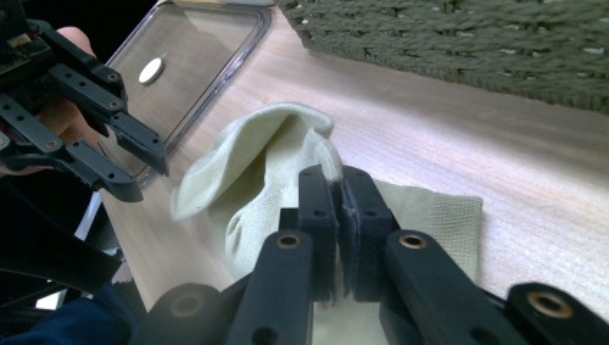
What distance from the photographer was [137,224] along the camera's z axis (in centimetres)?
23.6

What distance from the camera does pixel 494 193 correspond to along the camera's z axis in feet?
0.387

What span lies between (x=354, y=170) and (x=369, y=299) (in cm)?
4.0

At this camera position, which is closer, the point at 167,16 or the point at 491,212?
the point at 491,212

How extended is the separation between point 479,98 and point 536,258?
0.071 metres

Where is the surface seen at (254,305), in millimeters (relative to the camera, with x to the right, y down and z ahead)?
(-8, 22, 51)

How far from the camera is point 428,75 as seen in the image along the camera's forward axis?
6.13 inches

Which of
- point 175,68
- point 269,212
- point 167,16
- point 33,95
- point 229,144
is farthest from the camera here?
point 167,16

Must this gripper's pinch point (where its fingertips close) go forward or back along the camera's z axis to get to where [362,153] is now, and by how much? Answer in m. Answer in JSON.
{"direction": "forward", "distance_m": 0.046}

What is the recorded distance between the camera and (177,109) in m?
0.285

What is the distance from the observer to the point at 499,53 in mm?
117

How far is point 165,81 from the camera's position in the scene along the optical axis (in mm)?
327

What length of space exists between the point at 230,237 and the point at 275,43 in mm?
171

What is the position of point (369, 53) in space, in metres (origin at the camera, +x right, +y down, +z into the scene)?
(0.037, -0.066, 0.176)

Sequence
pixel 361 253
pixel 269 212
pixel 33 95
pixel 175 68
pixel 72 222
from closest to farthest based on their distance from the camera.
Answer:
pixel 361 253, pixel 269 212, pixel 33 95, pixel 175 68, pixel 72 222

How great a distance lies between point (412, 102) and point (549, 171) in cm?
6.5

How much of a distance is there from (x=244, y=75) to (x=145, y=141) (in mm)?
107

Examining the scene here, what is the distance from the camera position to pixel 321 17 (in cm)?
17.8

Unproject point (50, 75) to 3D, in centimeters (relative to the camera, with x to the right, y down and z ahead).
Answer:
(-15.2, -5.8, 18.6)

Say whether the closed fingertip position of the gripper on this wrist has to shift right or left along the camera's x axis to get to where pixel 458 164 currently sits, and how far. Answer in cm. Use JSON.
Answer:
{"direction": "right", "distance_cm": 5.6}

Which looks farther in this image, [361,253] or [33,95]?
[33,95]

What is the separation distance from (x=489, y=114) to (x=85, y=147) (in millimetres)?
197

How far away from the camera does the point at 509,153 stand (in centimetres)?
12.2

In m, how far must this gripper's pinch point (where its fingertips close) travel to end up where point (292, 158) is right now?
0.047

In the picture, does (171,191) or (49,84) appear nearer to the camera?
(49,84)

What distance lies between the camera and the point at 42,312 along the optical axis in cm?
120.3

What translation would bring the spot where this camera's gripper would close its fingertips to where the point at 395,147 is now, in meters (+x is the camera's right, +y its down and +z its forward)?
(0.035, -0.018, 0.037)
